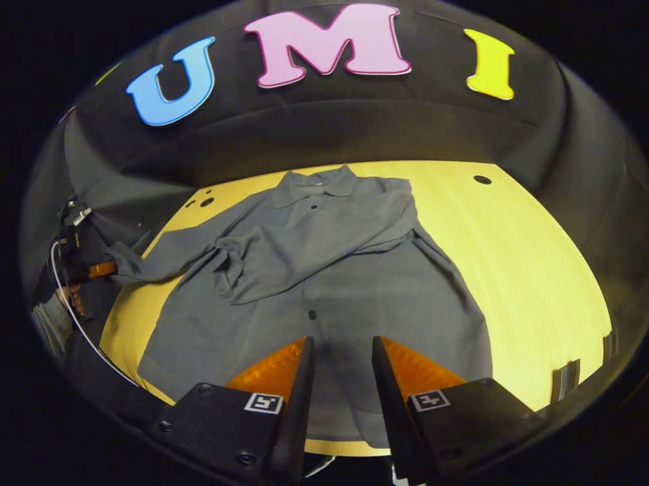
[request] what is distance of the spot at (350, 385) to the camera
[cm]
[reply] Depth: 18.8 cm.
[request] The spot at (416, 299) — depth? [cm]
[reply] Looks like 26.0 cm.
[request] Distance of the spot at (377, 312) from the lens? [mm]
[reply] The spot at (377, 312) sits about 257 mm away.
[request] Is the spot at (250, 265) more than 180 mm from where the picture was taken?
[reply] yes
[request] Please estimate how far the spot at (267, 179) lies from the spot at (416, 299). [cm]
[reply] Around 57.9 cm.
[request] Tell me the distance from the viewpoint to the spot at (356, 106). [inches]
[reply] 16.9 in, roughly.
